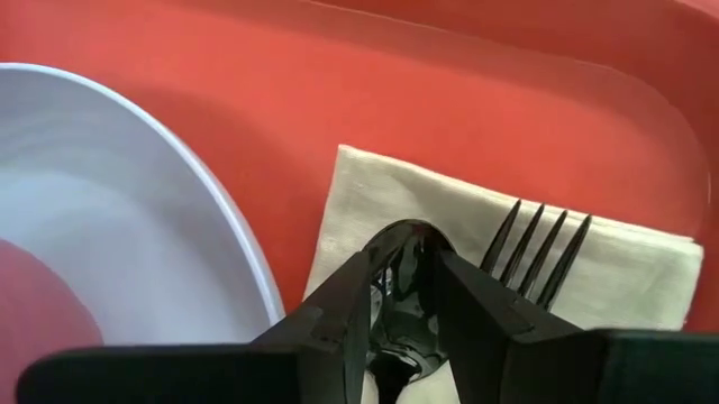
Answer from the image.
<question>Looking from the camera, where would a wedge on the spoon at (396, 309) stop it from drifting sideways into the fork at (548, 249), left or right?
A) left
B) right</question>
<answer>B)</answer>
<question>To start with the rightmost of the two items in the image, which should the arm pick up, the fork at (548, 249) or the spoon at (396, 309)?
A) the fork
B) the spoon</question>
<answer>A)</answer>
